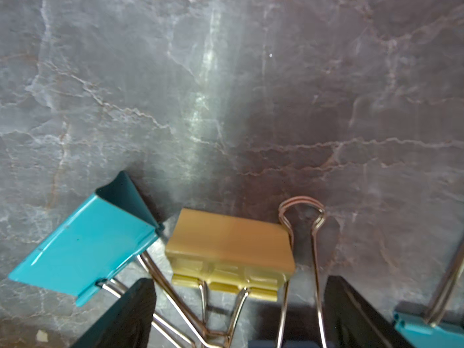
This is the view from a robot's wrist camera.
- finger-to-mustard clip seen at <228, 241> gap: 2.1 cm.
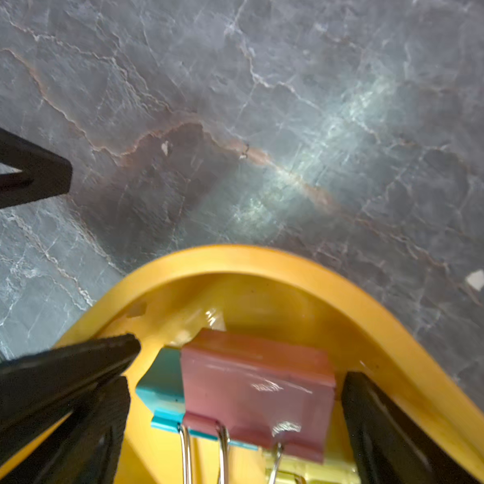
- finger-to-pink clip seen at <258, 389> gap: 0.9 cm.
